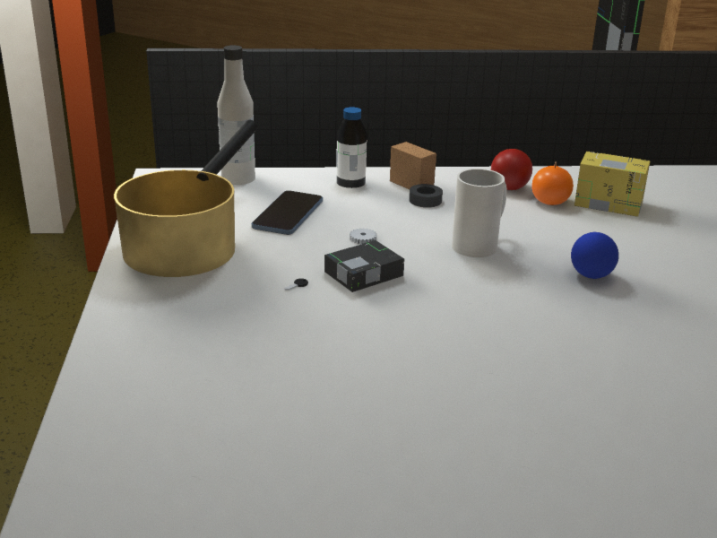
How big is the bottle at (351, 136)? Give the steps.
True size ≈ 13.8 cm
Edges: (351, 108), (351, 187)
Size in pixels = 187 - 108 = 79 px
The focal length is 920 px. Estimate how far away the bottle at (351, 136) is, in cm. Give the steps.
Distance = focal length · true size / size in pixels = 920 · 13.8 / 79 = 160.7 cm
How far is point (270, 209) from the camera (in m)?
1.481
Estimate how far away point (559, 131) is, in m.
2.004
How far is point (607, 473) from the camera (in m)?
0.944
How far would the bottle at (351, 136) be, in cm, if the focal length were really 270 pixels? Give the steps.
Distance = focal length · true size / size in pixels = 270 · 13.8 / 79 = 47.2 cm
